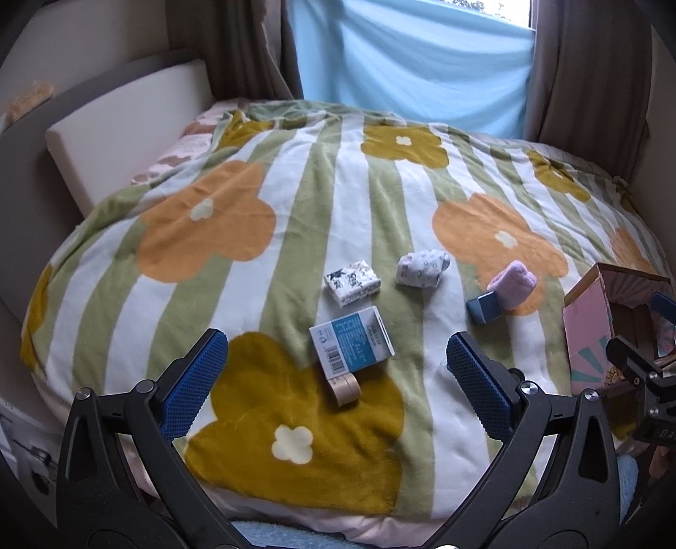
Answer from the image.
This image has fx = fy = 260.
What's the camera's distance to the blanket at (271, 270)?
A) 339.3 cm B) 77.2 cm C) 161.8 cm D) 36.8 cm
D)
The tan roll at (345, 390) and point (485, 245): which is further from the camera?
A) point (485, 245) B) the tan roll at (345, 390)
A)
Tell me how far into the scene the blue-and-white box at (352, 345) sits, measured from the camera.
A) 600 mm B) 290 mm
B)
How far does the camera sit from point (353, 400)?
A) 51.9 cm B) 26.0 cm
B)
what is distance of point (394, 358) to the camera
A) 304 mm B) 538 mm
A)
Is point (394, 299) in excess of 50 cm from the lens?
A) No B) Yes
A)
